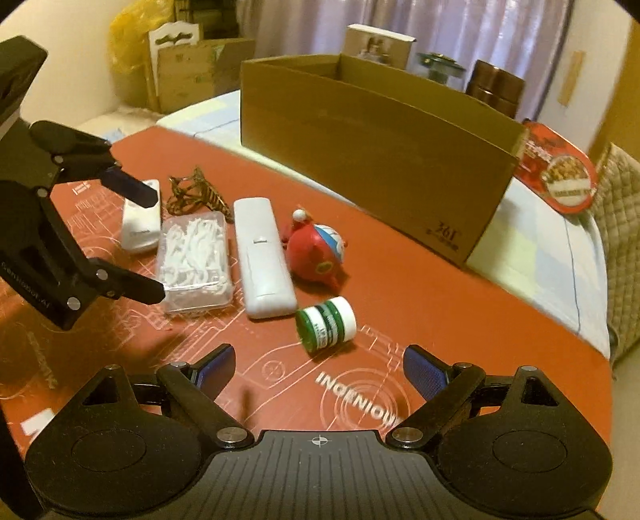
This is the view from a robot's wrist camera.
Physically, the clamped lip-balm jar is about 4.0 centimeters in length.
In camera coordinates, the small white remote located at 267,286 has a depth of 21.5 centimeters.
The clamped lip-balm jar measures 2.8 centimeters across.
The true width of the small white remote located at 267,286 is 3.6 centimeters.
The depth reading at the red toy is 21.3 centimeters.
